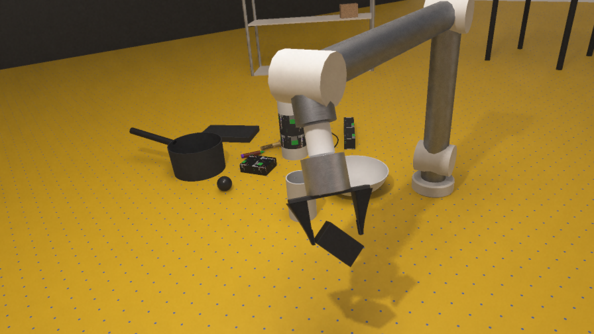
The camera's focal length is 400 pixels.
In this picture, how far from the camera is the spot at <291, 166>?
Approx. 127.1 cm
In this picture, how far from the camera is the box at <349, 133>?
Approx. 137.0 cm
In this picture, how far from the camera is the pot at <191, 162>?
Approx. 119.4 cm
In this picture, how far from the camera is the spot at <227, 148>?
Approx. 143.1 cm
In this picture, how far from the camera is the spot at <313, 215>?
Approx. 99.5 cm
